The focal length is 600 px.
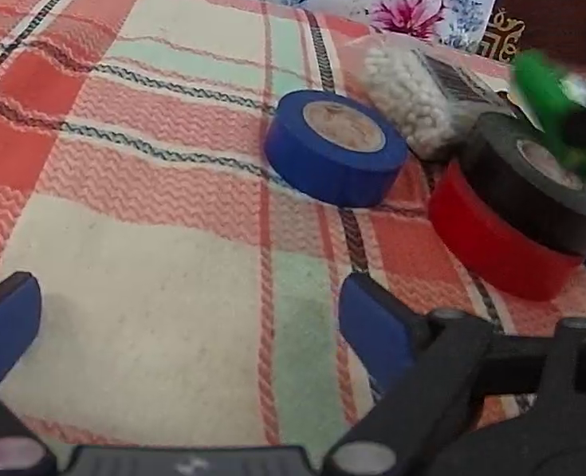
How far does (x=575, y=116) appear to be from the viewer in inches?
7.02

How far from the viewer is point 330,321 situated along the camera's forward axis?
0.177 metres

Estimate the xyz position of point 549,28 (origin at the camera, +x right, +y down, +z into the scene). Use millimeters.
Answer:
(214, -158, 430)

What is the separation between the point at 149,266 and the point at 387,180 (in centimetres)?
9.9

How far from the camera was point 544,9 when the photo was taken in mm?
420

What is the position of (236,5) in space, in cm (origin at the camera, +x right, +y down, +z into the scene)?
(-3.3, -14.4, 34.9)

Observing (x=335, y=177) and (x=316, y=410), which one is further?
(x=335, y=177)

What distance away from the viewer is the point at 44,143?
19.3 centimetres

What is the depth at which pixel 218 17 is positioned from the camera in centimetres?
32.3

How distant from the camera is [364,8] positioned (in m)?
0.412

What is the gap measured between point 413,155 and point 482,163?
0.161 feet

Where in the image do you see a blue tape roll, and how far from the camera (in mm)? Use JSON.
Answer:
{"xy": [336, 147], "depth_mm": 221}

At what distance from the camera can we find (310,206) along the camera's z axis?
8.56 inches

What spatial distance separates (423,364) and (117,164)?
0.145 metres

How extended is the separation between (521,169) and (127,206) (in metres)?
0.147

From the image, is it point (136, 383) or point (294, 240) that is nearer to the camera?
point (136, 383)

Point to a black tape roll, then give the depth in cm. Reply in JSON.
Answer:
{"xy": [542, 186], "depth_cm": 21.4}

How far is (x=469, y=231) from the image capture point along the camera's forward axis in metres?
0.219

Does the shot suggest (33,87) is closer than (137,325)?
No

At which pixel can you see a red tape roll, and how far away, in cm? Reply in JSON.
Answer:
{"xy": [493, 246], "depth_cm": 21.4}
